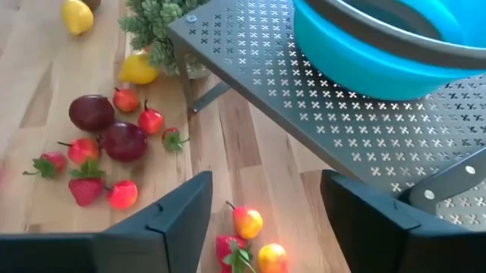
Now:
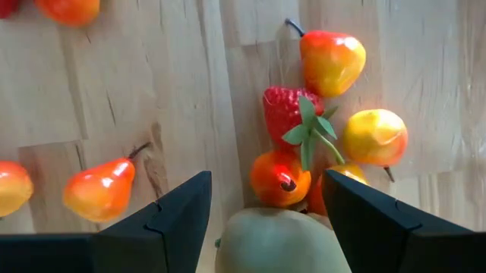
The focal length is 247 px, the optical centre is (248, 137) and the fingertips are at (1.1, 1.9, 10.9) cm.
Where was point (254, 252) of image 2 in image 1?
out of view
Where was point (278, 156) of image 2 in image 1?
[223, 271]
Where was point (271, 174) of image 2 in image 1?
out of view
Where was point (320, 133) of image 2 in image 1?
[242, 258]
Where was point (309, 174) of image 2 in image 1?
out of view
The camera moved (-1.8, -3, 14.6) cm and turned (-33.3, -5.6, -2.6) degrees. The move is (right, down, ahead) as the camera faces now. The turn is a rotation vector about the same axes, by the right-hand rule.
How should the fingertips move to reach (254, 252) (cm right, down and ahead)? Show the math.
In image 1: out of view, so can't triangulate
Depth ≈ 10.6 cm
Right of the camera = (x − centre x) × depth ÷ focal length = (254 − 248) × 10.6 ÷ 247 = 0.3 cm
Down from the camera = (y − centre y) × depth ÷ focal length = (252 − 137) × 10.6 ÷ 247 = 4.9 cm
Offset = (right, down, depth) − fingertips = (0.3, 4.9, 10.6) − (1.1, 1.9, 10.9) = (-0.8, 3.0, -0.3) cm
Would closing now pinch that exact spot? no
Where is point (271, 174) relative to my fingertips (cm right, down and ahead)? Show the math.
In image 1: out of view, so can't triangulate
Depth ≈ 12.2 cm
Right of the camera = (x − centre x) × depth ÷ focal length = (271 − 248) × 12.2 ÷ 247 = 1.1 cm
Down from the camera = (y − centre y) × depth ÷ focal length = (174 − 137) × 12.2 ÷ 247 = 1.8 cm
Offset = (right, down, depth) − fingertips = (1.1, 1.8, 12.2) − (1.1, 1.9, 10.9) = (0.0, -0.1, 1.3) cm
Would closing now pinch that exact spot? maybe
